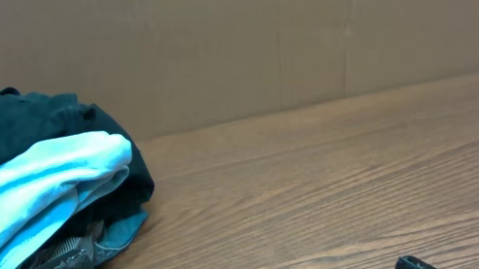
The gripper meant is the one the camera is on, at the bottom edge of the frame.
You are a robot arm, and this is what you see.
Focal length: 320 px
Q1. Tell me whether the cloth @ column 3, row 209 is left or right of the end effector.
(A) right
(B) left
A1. (B)

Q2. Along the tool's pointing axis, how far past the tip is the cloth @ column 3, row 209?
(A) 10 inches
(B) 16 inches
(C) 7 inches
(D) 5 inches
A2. (D)

